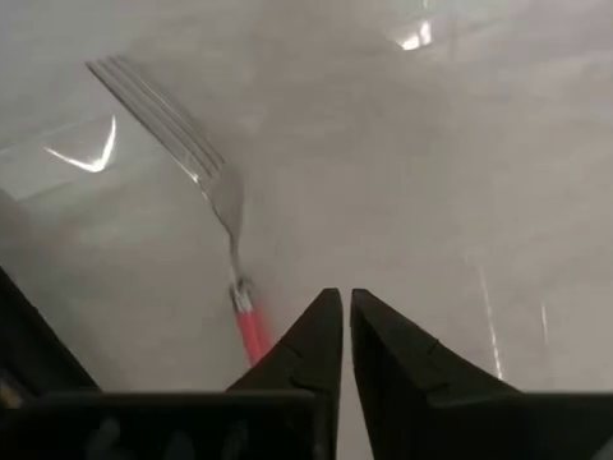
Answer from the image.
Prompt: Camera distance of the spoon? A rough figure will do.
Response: can't see any spoon

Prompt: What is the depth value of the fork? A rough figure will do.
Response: about 0.15 meters

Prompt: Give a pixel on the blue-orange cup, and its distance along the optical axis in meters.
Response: blue-orange cup not visible

